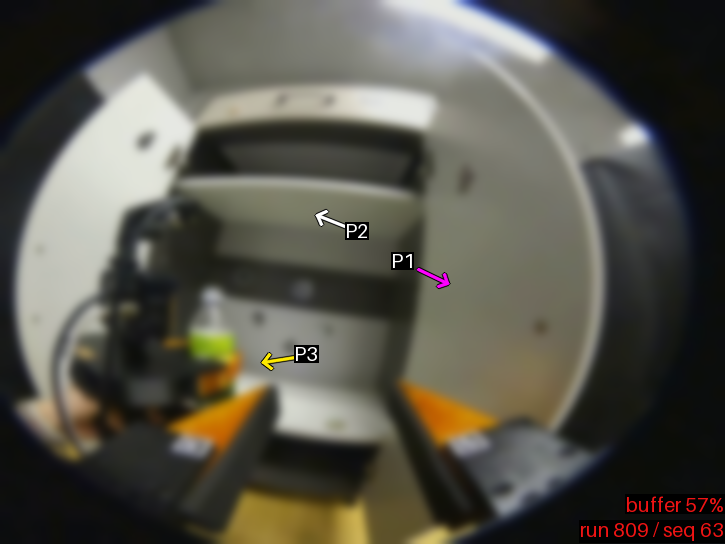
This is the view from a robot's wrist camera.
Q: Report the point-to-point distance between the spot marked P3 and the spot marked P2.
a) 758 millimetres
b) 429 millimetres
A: b
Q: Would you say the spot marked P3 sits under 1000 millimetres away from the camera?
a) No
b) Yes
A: b
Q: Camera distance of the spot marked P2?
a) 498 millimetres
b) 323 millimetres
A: a
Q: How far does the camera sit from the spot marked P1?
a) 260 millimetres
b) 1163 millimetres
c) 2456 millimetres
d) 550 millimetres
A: a
